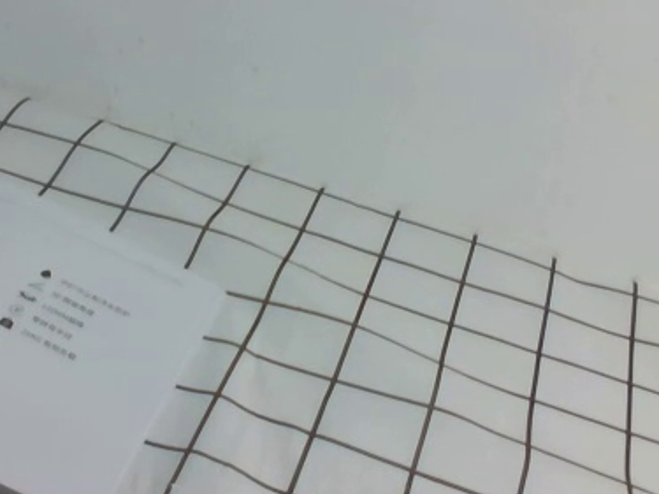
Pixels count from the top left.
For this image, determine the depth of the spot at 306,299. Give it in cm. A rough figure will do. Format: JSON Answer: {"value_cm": 57}
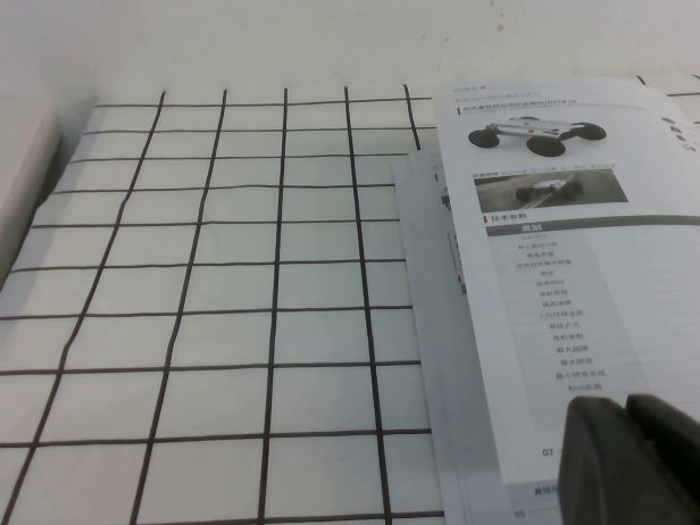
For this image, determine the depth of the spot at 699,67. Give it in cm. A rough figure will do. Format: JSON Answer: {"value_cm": 59}
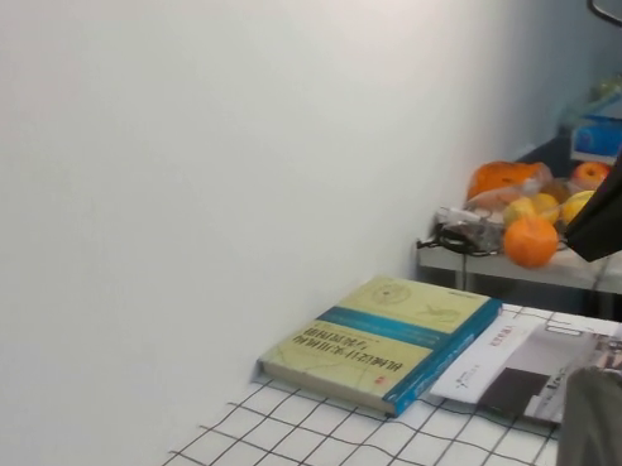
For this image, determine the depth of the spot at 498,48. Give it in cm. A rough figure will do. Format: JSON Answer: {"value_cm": 123}
